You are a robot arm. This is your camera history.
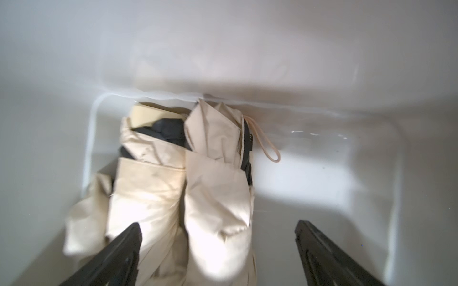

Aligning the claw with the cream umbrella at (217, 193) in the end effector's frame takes 0.4 centimetres to the left and 0.3 centimetres up.
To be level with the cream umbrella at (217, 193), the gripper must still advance 2.8 centimetres.
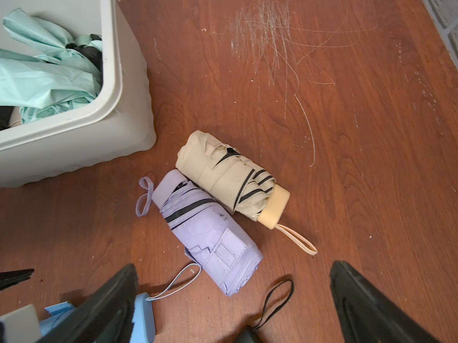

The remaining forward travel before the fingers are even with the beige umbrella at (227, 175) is 16.2 centimetres.
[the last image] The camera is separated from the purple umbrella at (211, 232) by 24.2 centimetres.
